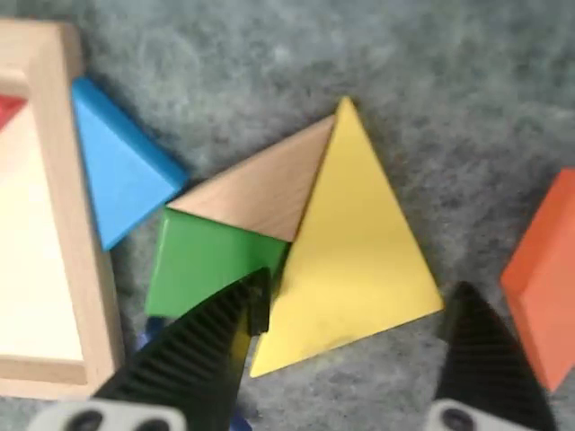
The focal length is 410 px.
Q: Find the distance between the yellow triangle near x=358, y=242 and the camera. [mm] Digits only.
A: 111
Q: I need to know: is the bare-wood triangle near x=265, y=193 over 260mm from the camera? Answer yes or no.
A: no
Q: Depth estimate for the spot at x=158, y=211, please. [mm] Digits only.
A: 118
